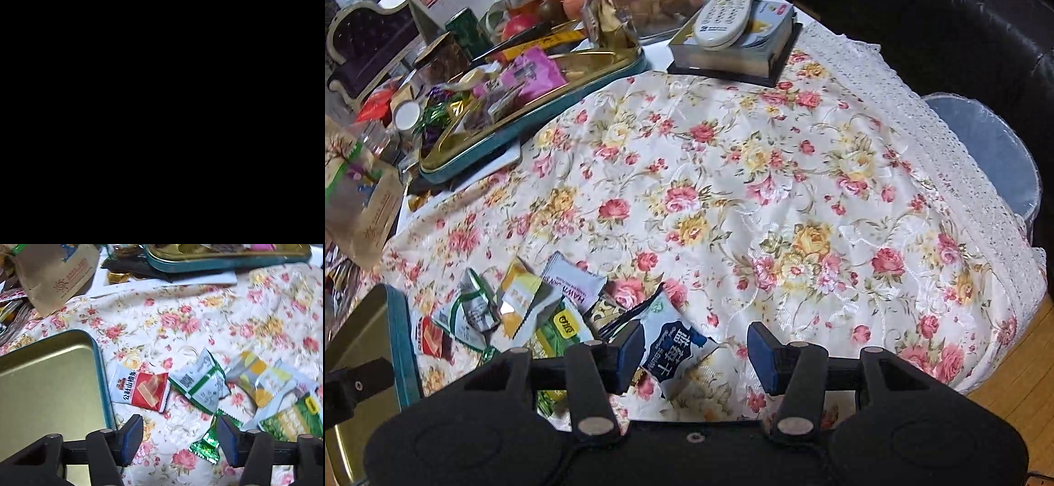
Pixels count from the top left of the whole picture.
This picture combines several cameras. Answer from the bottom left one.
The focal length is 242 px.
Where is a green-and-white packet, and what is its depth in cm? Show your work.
Location: (200, 386)
Edges: (186, 397), (223, 370)
Span in pixels = √((223 - 186)² + (397 - 370)²) = 46 px
Actual span ≈ 5.0 cm
Depth = focal length · actual span / span in pixels = 242 · 5.0 / 46 = 26.3 cm
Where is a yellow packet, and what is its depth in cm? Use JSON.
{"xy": [257, 379], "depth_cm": 24.5}
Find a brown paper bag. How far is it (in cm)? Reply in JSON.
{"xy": [47, 249], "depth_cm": 29.1}
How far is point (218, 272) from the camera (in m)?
0.338
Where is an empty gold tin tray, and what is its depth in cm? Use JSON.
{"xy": [17, 398], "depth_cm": 27.3}
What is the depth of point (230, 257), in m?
0.317
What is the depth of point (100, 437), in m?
0.092
